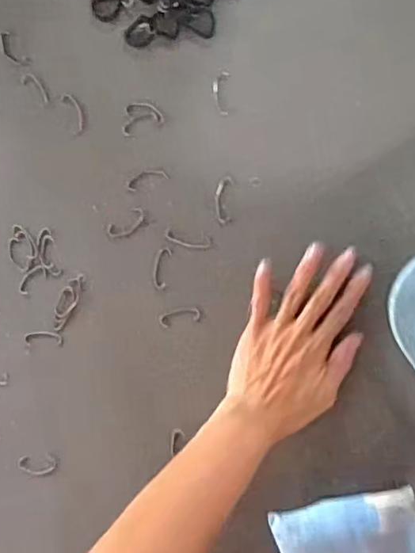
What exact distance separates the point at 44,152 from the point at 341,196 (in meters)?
0.27

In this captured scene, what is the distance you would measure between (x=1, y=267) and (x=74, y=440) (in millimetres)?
174

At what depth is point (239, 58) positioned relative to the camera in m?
0.45

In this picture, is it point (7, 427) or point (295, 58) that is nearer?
point (295, 58)

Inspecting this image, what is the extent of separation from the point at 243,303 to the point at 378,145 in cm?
17.4

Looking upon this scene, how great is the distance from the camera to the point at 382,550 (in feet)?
1.43

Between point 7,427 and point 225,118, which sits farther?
point 7,427

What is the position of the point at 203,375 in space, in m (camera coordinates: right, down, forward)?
(-0.003, 0.086, 0.467)

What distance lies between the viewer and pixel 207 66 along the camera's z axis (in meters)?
0.45

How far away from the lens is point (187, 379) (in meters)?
0.47

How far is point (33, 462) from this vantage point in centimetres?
49.9

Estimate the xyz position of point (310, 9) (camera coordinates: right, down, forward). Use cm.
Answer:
(8.9, -23.0, 44.1)

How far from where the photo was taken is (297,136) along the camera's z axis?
44.5 cm

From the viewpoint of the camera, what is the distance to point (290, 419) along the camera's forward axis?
433 millimetres

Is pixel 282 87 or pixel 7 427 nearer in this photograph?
pixel 282 87

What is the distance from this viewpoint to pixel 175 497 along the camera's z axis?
0.36 meters

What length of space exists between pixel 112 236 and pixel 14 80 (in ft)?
0.58

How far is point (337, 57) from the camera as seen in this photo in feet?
1.45

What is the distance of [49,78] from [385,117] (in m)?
0.30

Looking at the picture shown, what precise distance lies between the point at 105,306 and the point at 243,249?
0.448ft

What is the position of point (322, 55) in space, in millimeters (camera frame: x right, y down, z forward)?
(99, -191, 443)
